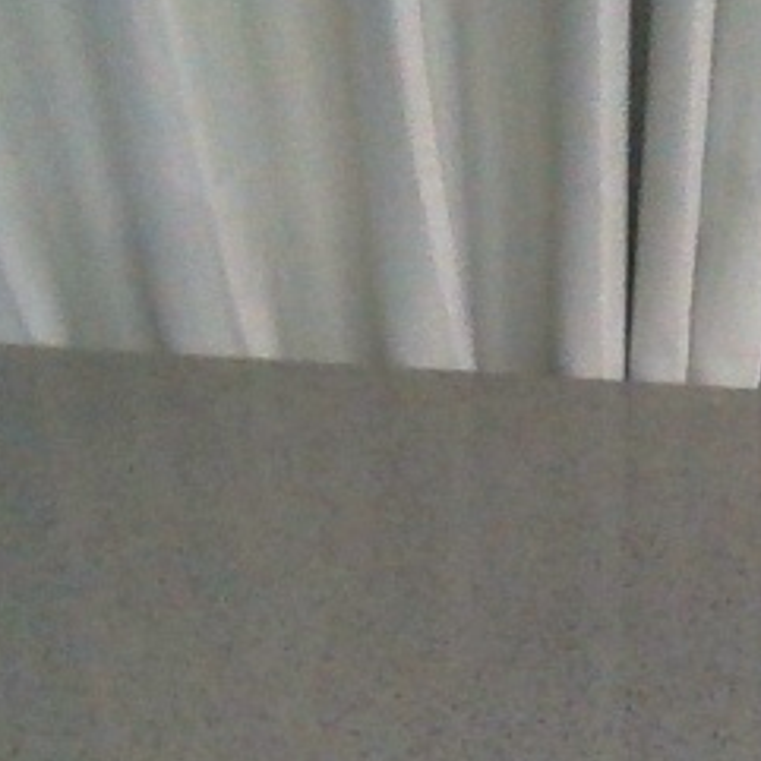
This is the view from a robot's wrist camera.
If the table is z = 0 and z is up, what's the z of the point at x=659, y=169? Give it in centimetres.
12.6 centimeters
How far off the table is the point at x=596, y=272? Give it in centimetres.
6.7 centimeters
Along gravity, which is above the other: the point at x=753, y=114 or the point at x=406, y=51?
The point at x=406, y=51
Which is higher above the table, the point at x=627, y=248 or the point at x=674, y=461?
The point at x=627, y=248
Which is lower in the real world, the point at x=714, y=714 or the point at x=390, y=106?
The point at x=714, y=714
